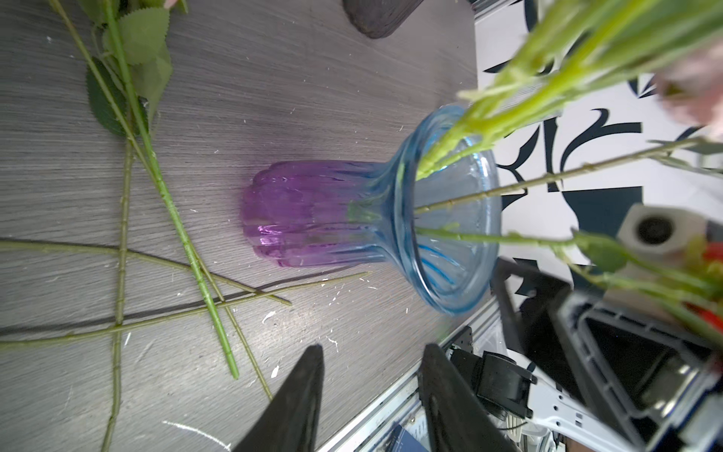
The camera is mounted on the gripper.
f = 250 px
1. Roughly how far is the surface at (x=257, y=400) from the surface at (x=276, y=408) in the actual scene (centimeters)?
26.9
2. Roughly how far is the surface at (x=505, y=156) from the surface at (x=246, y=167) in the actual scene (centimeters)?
66.5
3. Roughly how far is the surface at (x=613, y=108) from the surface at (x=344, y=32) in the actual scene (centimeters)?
57.7
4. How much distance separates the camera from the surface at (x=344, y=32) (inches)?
14.1
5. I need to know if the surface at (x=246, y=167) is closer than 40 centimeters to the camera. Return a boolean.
True
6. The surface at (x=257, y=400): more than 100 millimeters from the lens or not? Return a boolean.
True
